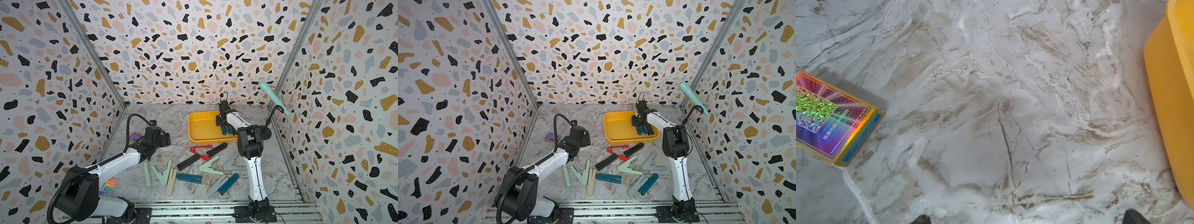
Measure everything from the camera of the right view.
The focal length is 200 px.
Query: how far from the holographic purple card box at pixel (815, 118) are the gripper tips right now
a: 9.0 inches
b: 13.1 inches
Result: a
